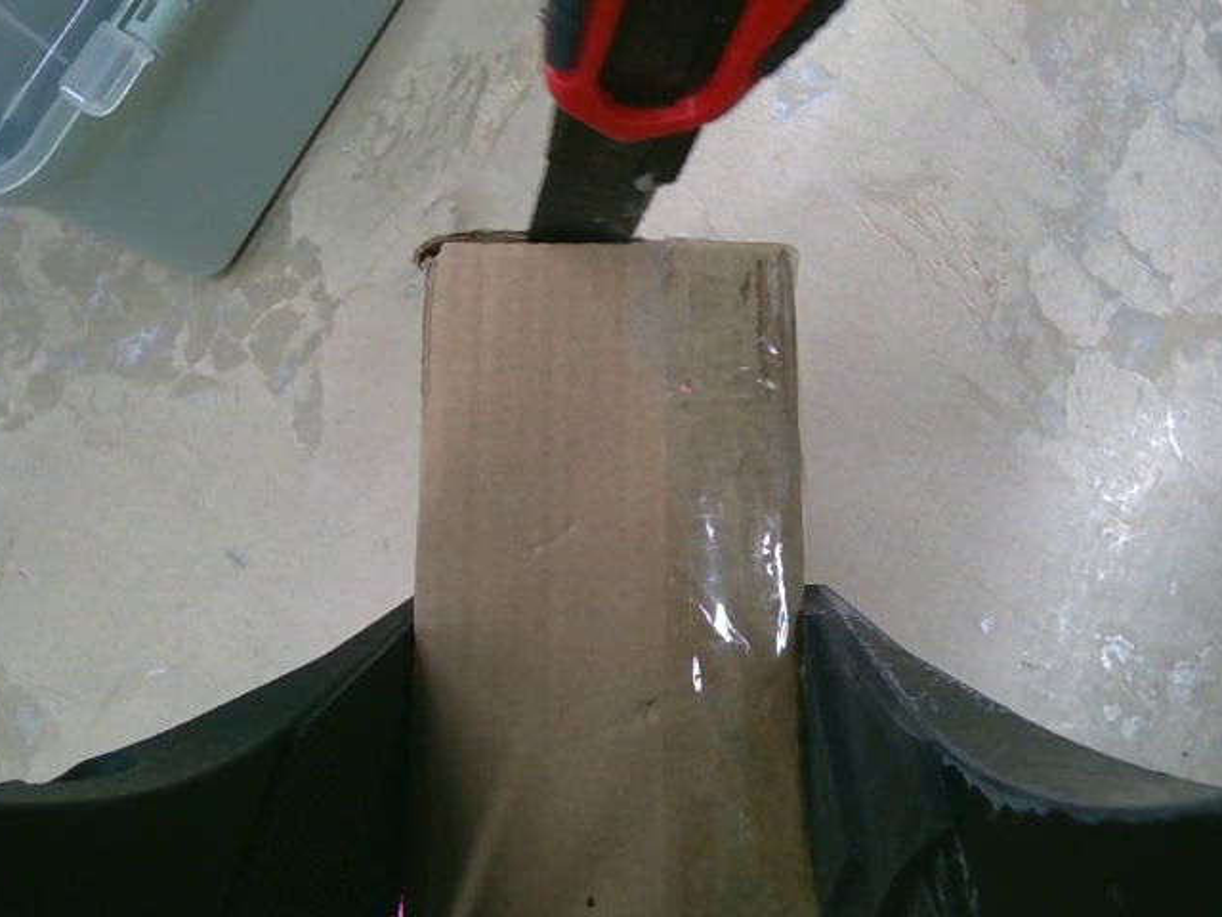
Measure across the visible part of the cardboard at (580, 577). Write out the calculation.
Actual size: about 5.8 cm
Edge pixels: (416, 576), (800, 580)
Apparent size = sqrt((800 - 416)^2 + (580 - 576)^2) = 384 px
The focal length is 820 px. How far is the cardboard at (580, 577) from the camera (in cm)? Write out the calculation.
Depth = focal length * actual size / apparent size = 820 * 5.8 / 384 = 12.4 cm
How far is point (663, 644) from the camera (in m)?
0.122
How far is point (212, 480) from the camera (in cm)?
33.5
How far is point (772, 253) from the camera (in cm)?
13.2
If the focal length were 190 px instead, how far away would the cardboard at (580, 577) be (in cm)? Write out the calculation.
Depth = focal length * actual size / apparent size = 190 * 5.8 / 384 = 2.9 cm
